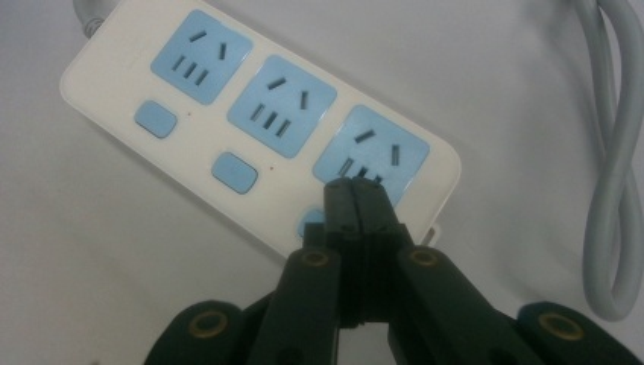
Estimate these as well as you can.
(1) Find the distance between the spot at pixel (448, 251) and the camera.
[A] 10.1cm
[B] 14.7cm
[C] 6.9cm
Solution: B
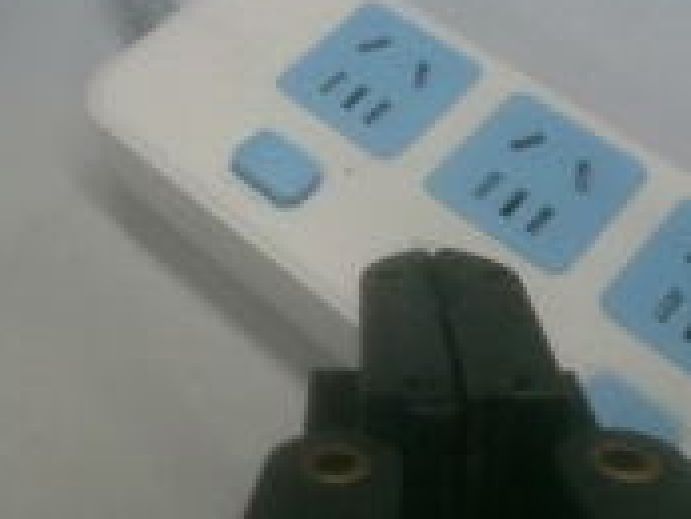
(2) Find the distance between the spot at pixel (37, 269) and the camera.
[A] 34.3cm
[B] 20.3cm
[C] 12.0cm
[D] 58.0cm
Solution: B
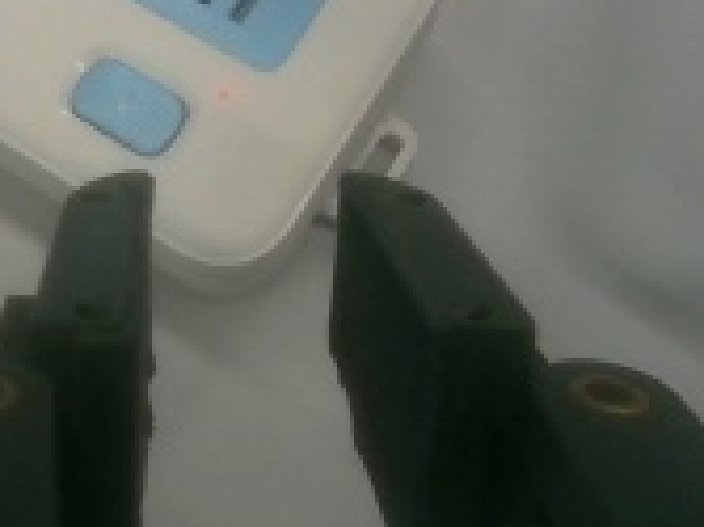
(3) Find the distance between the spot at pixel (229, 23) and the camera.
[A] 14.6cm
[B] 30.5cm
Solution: A
